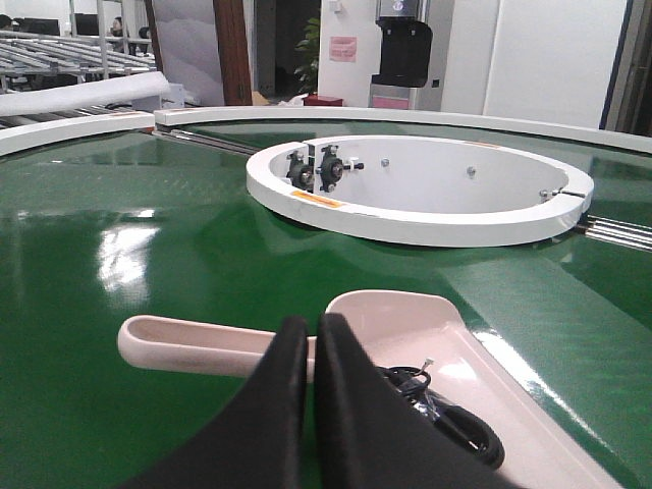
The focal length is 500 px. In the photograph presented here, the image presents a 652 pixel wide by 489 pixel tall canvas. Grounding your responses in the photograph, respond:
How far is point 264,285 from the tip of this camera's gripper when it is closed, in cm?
41.5

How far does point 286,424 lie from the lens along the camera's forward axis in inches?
2.88

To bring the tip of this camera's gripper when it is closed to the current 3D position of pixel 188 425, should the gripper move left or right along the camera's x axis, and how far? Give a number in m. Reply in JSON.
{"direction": "left", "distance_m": 0.081}

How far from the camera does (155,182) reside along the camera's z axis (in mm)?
864

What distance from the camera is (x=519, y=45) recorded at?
3.378m

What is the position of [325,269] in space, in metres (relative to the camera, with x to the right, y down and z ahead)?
(0.016, 0.054, 0.573)

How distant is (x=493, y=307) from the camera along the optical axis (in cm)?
50.6

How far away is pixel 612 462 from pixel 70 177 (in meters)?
0.850

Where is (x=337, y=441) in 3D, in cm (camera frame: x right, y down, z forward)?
(0.4, 3.4, 7.9)

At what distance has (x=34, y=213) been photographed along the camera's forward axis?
27.66 inches

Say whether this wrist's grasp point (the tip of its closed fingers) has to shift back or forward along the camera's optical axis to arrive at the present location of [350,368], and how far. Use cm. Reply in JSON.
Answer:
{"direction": "back", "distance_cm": 3.0}

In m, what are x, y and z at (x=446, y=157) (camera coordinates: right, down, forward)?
(0.311, -0.149, 1.157)

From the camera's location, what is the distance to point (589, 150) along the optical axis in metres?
1.332

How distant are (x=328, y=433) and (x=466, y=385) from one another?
322mm

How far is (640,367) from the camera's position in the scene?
0.420 metres

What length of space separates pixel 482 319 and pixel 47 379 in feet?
1.229

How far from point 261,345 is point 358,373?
0.737 feet

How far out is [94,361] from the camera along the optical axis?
0.398 meters

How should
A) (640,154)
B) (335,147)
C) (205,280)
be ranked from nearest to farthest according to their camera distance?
(205,280) → (335,147) → (640,154)

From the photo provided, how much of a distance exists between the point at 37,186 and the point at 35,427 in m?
0.587

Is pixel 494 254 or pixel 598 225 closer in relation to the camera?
pixel 494 254

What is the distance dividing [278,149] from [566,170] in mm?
536

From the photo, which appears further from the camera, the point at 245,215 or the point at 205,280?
the point at 245,215

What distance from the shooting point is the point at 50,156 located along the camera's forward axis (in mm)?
1016

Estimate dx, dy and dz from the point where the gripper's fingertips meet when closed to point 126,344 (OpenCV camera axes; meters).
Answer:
(-0.096, 0.034, 0.145)

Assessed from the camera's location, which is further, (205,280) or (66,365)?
(205,280)

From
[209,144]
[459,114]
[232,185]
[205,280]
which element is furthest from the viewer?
[459,114]
